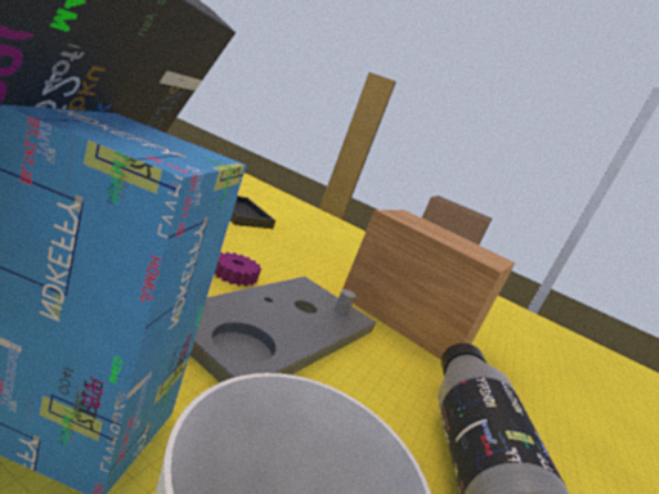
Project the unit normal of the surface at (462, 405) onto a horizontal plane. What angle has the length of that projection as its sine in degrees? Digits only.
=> 64
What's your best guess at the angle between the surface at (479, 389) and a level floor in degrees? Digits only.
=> 34
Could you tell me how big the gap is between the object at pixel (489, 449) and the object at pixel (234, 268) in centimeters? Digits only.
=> 15
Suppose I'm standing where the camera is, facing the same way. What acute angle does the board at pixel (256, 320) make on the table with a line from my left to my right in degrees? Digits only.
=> 55
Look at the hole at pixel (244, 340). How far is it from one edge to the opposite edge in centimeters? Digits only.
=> 4
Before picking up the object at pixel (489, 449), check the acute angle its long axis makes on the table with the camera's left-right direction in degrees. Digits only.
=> 84
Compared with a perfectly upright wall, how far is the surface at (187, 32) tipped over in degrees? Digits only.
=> 22
